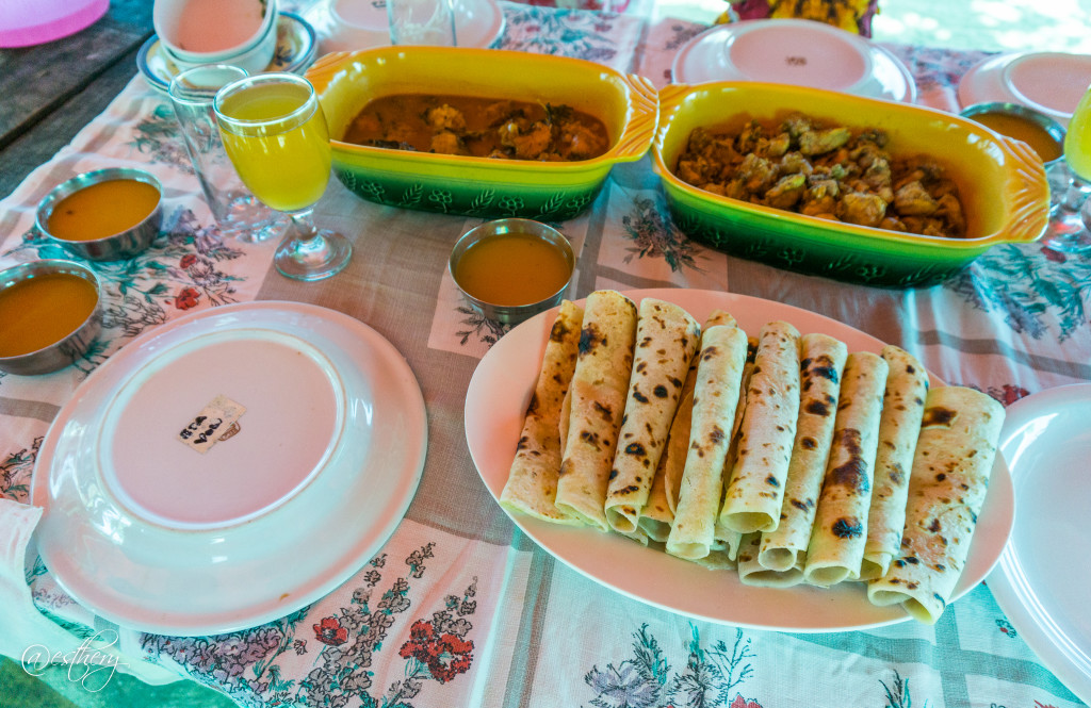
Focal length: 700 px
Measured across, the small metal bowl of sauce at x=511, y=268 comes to 98 mm.
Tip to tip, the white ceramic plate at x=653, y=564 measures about 304 mm.
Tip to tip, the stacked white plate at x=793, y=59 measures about 239 mm.
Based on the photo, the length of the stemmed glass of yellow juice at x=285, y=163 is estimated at 158 mm.
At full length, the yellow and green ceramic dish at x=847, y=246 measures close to 314 mm.
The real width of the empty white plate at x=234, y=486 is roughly 255 mm.
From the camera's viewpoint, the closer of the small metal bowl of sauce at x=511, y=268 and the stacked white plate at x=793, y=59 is the small metal bowl of sauce.
